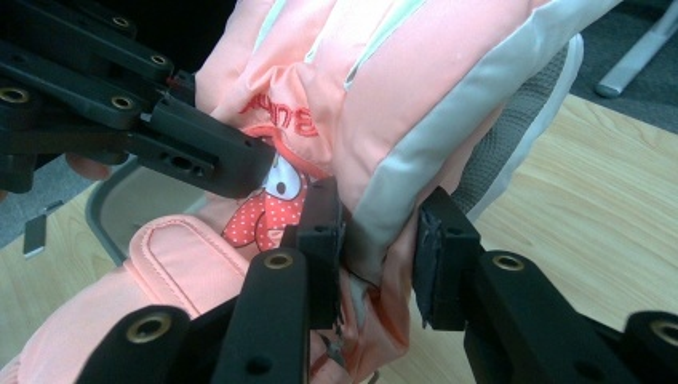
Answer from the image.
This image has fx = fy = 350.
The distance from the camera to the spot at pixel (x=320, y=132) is 96 mm.
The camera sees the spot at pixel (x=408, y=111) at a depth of 74 mm.
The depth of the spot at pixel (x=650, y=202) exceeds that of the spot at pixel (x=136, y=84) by 183 mm.
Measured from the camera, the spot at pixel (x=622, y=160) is 329 mm away.
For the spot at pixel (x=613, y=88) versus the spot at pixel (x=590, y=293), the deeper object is the spot at pixel (x=613, y=88).
